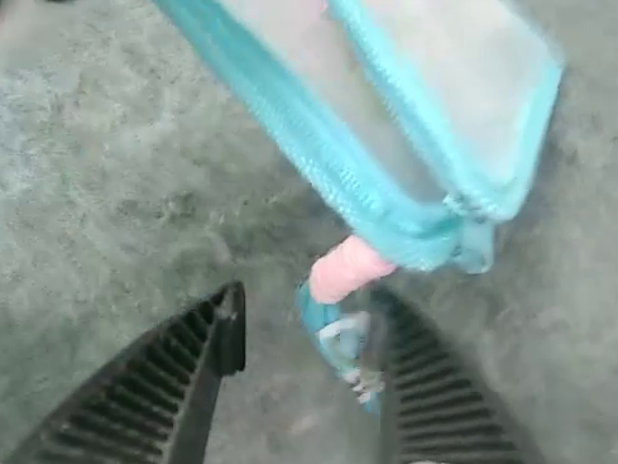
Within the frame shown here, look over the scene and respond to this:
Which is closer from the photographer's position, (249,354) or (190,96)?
(249,354)

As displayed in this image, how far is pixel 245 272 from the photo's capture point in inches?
9.15

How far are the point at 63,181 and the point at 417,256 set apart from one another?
16.4 cm

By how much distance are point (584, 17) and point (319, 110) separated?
23.5 cm

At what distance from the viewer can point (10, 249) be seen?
223mm

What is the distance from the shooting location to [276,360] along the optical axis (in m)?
0.223

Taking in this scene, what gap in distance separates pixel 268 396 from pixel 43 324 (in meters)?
0.090

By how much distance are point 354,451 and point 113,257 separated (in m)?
0.120

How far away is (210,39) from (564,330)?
0.189 m

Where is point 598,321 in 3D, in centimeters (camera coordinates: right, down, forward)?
(12.1, 3.7, 24.5)

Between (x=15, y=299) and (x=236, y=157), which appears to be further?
(x=236, y=157)

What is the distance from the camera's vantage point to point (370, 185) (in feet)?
0.438

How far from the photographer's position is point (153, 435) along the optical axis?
3.44 inches

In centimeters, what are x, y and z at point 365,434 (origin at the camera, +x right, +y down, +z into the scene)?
(2.1, 7.6, 21.8)

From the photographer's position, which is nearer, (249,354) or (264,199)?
(249,354)

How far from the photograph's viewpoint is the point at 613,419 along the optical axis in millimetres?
233

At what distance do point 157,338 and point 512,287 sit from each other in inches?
7.03

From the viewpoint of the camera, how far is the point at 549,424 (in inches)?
9.02

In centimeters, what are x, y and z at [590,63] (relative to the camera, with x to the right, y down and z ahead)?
(14.2, -8.5, 29.0)

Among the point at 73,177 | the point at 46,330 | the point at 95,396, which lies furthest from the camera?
the point at 73,177

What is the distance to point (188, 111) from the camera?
253 mm

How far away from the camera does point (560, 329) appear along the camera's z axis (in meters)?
0.242

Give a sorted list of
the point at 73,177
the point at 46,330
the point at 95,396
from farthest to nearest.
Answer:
the point at 73,177
the point at 46,330
the point at 95,396
